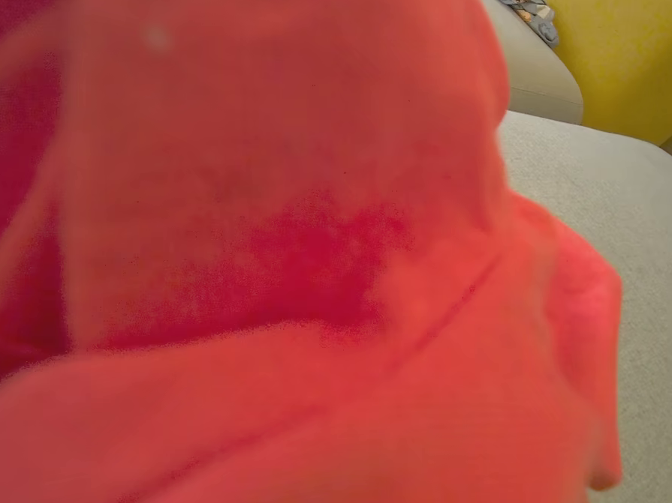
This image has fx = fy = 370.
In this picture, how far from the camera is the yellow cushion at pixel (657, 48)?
59.7 cm

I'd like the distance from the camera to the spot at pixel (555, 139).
39.9 cm

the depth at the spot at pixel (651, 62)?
60.7 cm

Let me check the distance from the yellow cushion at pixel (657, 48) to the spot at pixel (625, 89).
7.9 cm

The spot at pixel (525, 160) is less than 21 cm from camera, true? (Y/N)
N

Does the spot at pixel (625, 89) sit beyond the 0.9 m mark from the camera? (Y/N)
N

